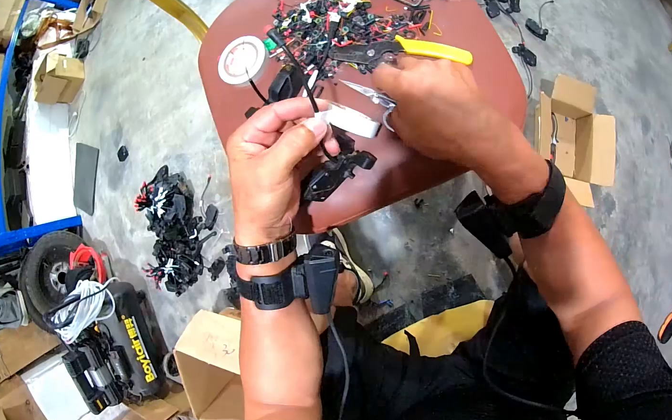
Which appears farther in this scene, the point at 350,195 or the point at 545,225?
the point at 350,195

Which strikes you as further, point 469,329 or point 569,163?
point 569,163

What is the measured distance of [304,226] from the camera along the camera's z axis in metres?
0.361

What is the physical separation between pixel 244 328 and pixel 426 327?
0.398m

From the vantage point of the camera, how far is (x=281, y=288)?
0.268 m

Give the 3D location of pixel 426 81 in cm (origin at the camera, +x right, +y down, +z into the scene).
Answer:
(7.3, -10.6, 21.5)

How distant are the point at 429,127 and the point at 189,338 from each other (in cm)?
78.8

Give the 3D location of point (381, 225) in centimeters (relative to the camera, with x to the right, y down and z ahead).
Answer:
(12.3, 4.1, 78.6)

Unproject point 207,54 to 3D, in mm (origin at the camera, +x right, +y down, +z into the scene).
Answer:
(-198, -240, 371)

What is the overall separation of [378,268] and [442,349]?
13.55 inches

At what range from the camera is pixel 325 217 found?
349 millimetres

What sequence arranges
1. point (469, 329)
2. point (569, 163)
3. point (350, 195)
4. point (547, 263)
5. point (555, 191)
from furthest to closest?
point (569, 163)
point (469, 329)
point (350, 195)
point (547, 263)
point (555, 191)

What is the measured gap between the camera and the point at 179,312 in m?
1.016

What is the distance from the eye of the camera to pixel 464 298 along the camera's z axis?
62.5 cm

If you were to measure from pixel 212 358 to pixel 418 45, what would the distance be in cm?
77.8

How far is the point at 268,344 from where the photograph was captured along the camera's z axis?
27.0cm

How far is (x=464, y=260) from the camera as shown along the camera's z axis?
74.6cm

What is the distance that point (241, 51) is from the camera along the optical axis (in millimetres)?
333

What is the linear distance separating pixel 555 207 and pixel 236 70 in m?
0.385

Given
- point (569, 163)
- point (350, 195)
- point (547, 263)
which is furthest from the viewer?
point (569, 163)

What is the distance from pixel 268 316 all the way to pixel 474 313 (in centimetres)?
42.4

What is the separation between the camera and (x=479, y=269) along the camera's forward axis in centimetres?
74.2

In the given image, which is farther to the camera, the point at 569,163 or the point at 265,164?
the point at 569,163
